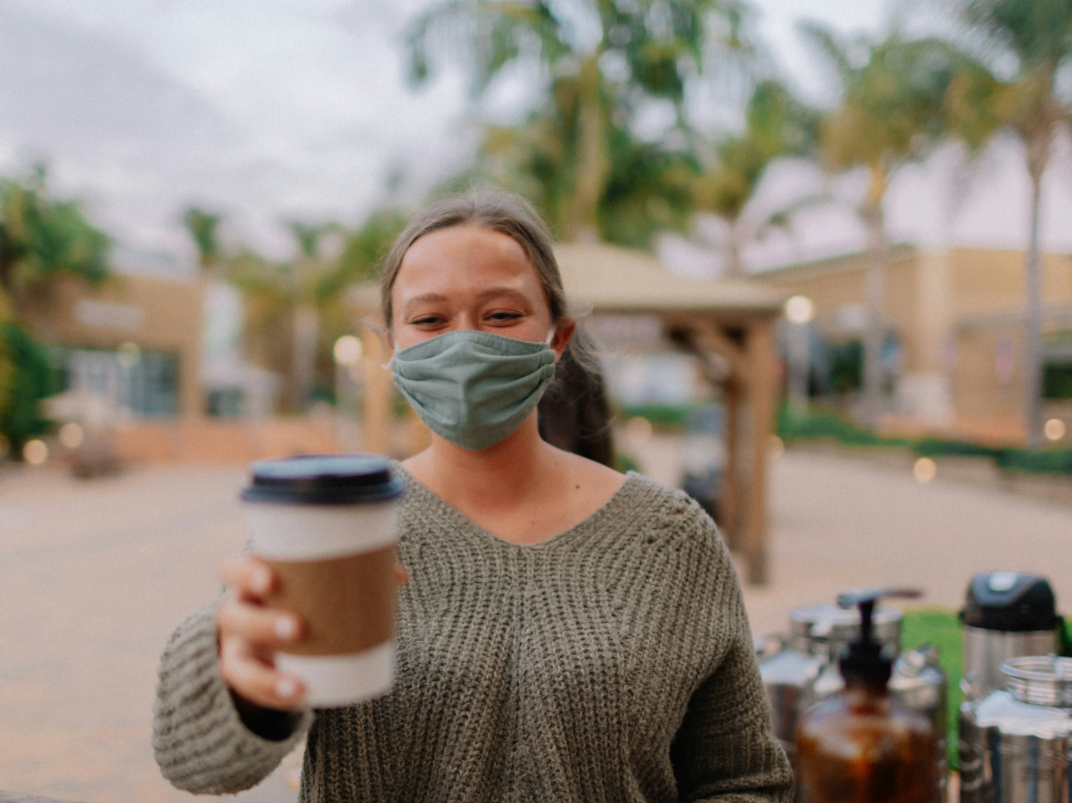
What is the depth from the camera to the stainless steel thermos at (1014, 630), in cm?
233.6
